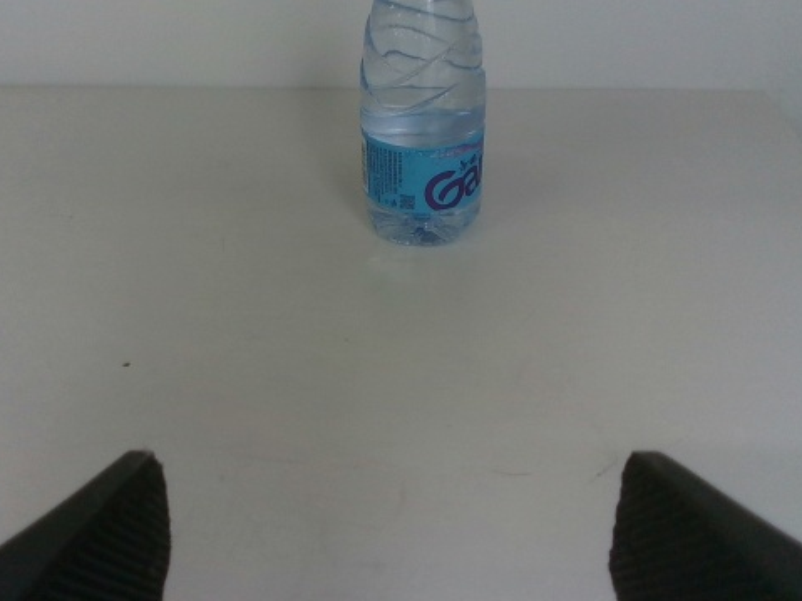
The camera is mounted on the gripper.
To get my fingers lined up with the bottle at [422, 64], which way and how far do I move sideways? (Unit: inches)
Answer: 1.0 right
Along the viewing direction, how far away is the bottle at [422, 64]? (Unit: inches)
Answer: 14.8
